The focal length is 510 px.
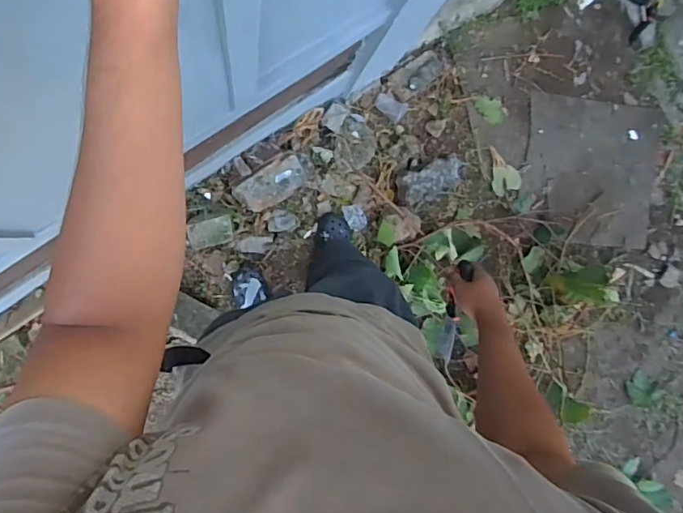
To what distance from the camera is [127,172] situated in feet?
1.019

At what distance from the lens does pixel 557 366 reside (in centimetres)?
168.3

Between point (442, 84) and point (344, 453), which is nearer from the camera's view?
point (344, 453)

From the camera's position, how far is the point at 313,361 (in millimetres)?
444

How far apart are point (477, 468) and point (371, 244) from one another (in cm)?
132.7

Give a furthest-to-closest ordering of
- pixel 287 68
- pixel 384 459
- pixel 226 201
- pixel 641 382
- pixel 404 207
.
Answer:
1. pixel 641 382
2. pixel 404 207
3. pixel 226 201
4. pixel 287 68
5. pixel 384 459

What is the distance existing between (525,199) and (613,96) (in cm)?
50.3

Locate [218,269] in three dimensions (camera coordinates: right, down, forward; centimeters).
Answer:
(-36.6, 3.7, 151.7)

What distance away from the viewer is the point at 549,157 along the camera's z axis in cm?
179.0

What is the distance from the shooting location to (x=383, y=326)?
69.7 centimetres

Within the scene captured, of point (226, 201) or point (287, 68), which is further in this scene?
point (226, 201)

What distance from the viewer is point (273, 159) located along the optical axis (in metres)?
1.442

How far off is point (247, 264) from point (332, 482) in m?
1.301

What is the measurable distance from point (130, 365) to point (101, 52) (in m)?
0.209

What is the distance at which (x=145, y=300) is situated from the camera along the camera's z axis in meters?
0.365

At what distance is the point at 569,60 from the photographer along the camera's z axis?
1787mm

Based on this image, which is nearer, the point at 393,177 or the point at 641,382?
the point at 393,177

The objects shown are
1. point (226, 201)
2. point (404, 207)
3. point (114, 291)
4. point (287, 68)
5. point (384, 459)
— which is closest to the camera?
point (384, 459)

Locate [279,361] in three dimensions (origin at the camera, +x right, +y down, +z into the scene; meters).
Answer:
(-0.054, 0.089, 0.443)

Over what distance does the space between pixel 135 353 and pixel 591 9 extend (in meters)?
1.928

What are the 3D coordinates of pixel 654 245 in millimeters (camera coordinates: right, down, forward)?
(1168, -41, 1971)

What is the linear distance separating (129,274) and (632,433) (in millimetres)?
2093

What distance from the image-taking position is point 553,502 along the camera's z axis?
0.948ft
